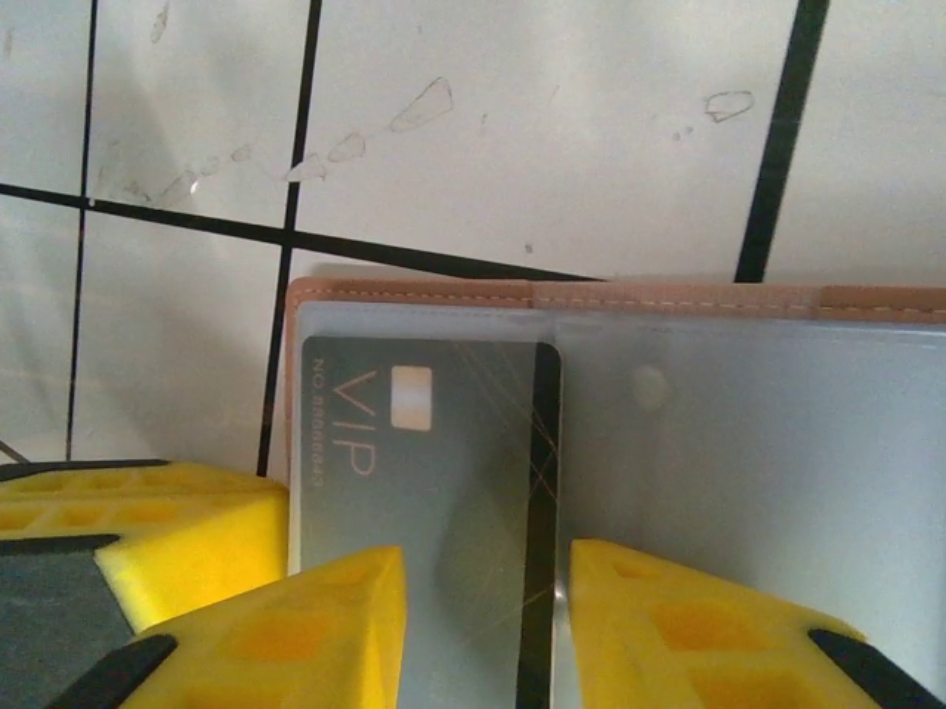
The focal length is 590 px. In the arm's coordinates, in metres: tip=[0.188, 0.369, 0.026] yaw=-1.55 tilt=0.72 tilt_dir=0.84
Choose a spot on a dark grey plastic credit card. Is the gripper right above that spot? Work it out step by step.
Dark grey plastic credit card: at (422, 489)
Going straight down, the gripper lands at: (498, 568)
Error right in the picture ~ -0.015 m
Error up in the picture ~ 0.011 m
Picture right, in the arm's axes = (cos(yaw), sin(yaw)) = (cos(-1.55), sin(-1.55)) = (0.021, -1.000)
Picture up, in the arm's axes = (-sin(yaw), cos(yaw)) = (1.000, 0.021)
Move = error right * picture right + error up * picture up = -0.015 * (0.021, -1.000) + 0.011 * (1.000, 0.021) = (0.011, 0.015) m
New position = tip + move = (0.188, 0.369) + (0.011, 0.015) = (0.199, 0.384) m
Length of the move = sqrt(0.011**2 + 0.015**2) = 0.019 m
Lined up (within 0.02 m)? 0.019 < 0.02, so yes
